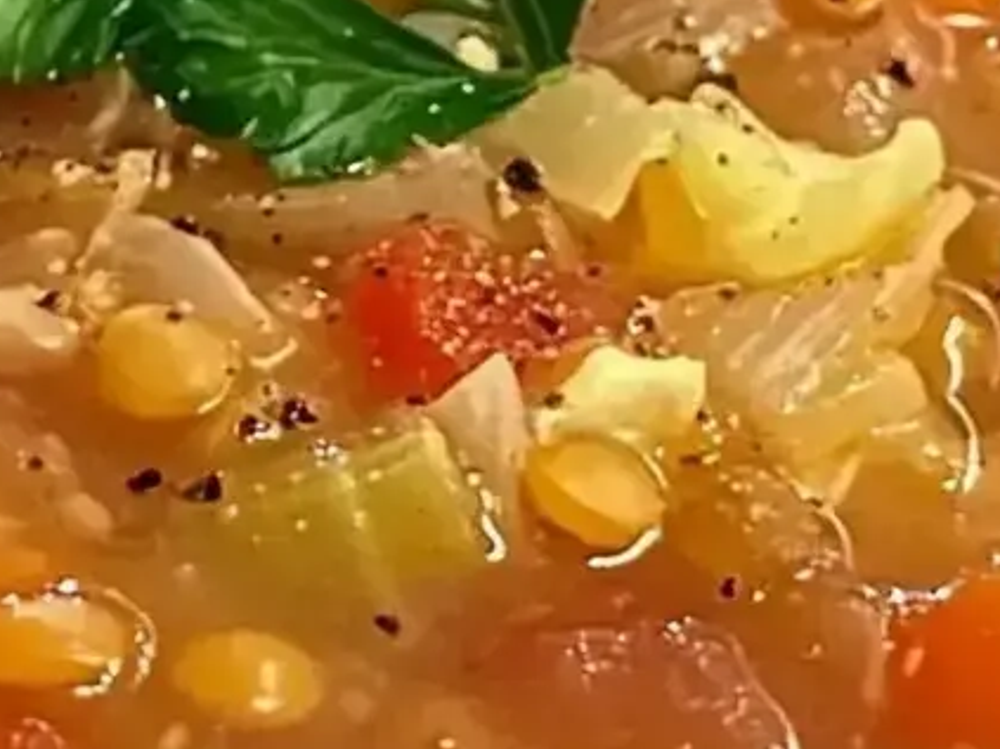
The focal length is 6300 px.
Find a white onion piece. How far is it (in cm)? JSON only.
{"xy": [807, 362], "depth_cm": 33.9}
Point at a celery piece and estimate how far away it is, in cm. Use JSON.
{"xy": [358, 516], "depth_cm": 32.8}
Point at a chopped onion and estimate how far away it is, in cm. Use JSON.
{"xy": [774, 197], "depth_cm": 34.6}
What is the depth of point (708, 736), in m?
0.319
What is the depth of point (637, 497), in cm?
33.1
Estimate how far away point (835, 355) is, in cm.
34.0
